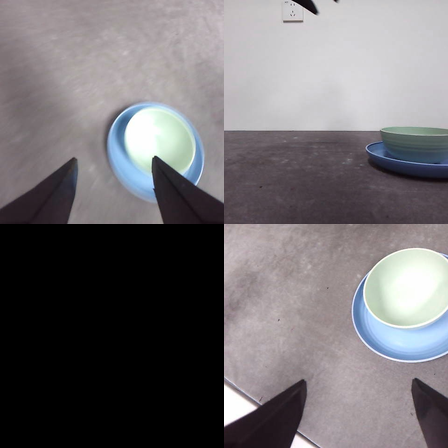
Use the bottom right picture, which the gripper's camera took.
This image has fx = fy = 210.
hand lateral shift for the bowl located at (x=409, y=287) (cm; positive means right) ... 9.2
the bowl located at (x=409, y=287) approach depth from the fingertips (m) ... 0.281
